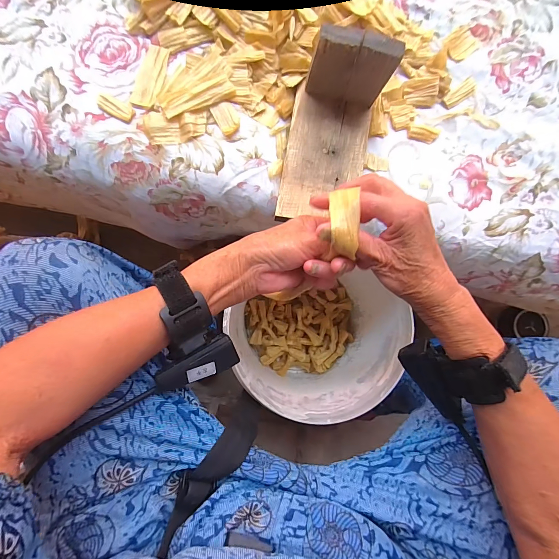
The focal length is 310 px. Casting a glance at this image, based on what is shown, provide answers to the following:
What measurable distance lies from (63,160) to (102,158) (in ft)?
0.14

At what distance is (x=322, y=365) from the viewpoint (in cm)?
61.8

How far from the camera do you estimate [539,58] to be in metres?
0.36

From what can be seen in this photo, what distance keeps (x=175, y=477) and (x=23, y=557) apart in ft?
0.43

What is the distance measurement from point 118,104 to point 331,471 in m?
0.43

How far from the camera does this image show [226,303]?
27.0 centimetres

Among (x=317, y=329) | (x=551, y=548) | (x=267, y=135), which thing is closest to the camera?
(x=551, y=548)

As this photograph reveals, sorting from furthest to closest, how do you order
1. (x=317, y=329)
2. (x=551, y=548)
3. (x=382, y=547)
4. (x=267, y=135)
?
(x=317, y=329) > (x=267, y=135) > (x=382, y=547) > (x=551, y=548)

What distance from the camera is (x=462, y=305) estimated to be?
243mm

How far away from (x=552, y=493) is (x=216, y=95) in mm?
447

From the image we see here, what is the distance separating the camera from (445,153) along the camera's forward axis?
0.35 m

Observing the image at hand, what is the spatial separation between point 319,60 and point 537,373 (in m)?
0.35

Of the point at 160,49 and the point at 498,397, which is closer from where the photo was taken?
the point at 498,397

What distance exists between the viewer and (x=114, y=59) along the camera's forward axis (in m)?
0.34

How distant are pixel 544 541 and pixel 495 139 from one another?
1.242 ft

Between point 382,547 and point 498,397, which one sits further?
point 382,547

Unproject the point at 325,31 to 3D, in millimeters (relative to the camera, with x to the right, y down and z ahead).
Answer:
(40, -217, 275)

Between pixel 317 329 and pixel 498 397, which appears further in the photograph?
pixel 317 329

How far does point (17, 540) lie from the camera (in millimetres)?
158

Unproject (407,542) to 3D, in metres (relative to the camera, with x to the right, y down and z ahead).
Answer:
(0.116, 0.237, 0.282)

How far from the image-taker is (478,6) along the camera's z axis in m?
0.37

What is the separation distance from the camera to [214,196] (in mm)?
350

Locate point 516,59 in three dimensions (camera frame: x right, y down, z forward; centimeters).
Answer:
(27.5, -25.4, 36.3)
